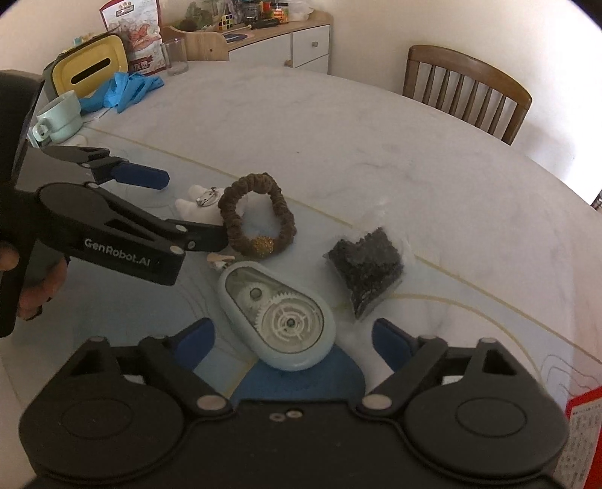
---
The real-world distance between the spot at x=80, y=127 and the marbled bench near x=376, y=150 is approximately 50 cm.
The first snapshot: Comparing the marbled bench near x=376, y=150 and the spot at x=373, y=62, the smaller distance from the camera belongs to the marbled bench near x=376, y=150.
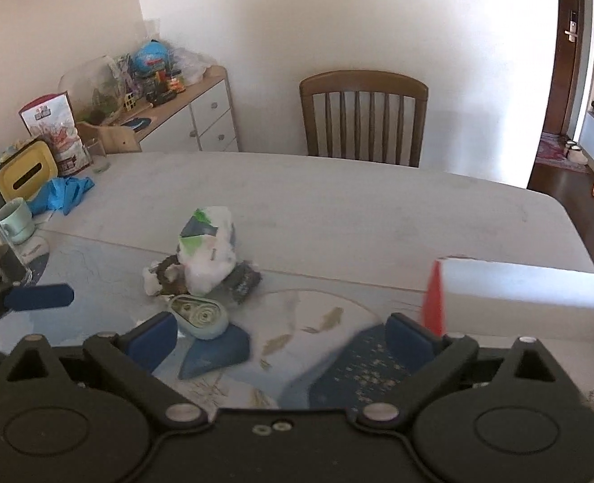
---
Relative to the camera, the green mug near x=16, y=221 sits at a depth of 51 cm.
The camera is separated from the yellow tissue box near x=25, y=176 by 60 cm.
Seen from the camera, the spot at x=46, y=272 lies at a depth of 47 cm.
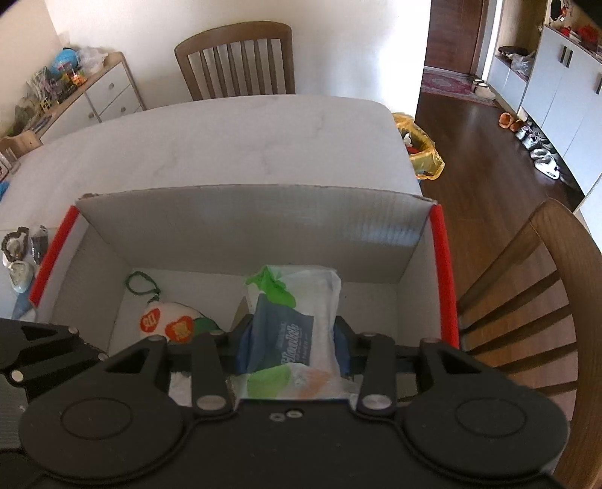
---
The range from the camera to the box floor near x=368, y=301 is 23 cm.
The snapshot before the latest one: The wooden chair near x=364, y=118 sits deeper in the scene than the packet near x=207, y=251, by 78 cm.
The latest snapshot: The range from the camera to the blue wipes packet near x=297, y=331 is 13 cm.
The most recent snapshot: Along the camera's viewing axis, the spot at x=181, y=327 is 19 cm out.
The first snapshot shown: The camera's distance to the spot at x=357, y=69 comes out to 91 cm.
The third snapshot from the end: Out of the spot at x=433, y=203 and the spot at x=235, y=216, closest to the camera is the spot at x=235, y=216.
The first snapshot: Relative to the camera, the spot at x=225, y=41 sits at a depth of 48 cm.
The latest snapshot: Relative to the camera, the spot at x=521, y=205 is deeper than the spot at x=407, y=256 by 99 cm.
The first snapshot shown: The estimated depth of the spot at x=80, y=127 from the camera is 36 cm.
